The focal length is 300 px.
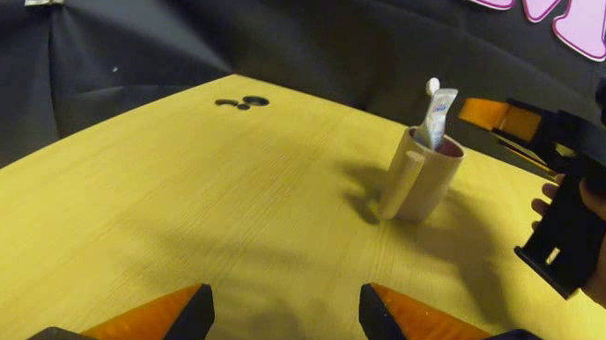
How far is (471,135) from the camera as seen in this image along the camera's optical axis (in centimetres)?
55.7

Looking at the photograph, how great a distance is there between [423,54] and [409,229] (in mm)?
376

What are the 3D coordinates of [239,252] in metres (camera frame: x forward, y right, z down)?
(0.232, -0.052, 0.078)

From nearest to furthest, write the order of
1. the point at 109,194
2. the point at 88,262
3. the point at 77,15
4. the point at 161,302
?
the point at 161,302 < the point at 88,262 < the point at 109,194 < the point at 77,15

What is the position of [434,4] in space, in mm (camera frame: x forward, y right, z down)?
(402, 235, -325)

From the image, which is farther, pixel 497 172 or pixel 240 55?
pixel 240 55

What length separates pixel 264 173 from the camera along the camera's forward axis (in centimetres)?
34.2

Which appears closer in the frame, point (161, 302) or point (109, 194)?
point (161, 302)

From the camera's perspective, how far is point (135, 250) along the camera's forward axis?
0.667 ft

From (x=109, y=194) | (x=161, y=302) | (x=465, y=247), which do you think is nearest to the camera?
(x=161, y=302)

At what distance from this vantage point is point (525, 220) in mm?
369

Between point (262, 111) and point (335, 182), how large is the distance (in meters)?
0.229

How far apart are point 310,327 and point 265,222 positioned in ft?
0.396

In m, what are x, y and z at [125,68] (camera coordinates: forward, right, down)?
(0.579, -0.424, -0.275)

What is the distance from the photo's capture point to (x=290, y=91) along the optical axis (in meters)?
0.629

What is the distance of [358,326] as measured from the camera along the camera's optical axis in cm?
19.1

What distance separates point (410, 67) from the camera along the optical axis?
1.667ft

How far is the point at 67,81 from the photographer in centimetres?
52.2

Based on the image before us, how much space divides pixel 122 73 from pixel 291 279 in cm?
66.6

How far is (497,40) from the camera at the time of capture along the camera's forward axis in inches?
15.57

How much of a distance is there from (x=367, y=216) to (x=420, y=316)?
210 mm

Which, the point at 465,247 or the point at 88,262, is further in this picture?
the point at 465,247

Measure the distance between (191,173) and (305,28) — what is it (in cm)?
41.3
